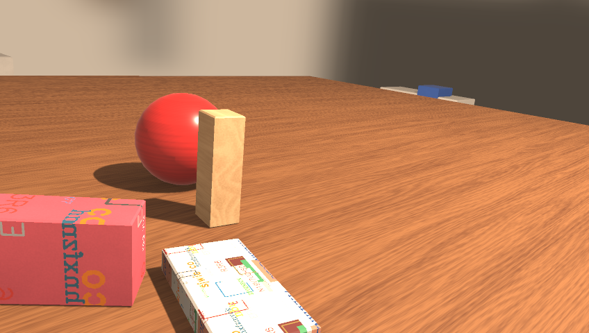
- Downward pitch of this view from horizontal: 16°
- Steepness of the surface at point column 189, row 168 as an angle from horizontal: 66°
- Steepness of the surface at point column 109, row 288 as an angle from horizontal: 90°
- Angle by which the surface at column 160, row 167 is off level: 64°
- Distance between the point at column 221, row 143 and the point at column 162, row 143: 0.063 m
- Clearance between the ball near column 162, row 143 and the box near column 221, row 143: 0.028 m
